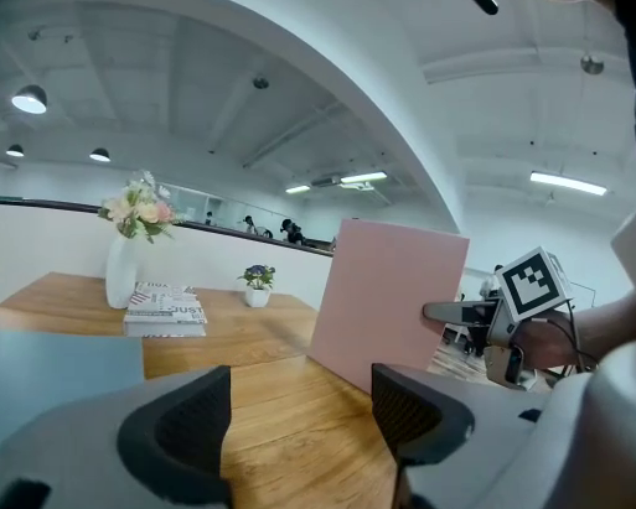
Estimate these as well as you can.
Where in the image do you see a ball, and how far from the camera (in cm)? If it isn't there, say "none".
none
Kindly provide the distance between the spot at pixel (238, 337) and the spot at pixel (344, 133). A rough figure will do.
approx 401 cm
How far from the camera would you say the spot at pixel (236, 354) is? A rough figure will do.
The camera is 32 cm from the spot at pixel (236, 354).
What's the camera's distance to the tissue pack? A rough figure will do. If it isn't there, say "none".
none
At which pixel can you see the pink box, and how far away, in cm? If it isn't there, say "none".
(388, 300), 31 cm
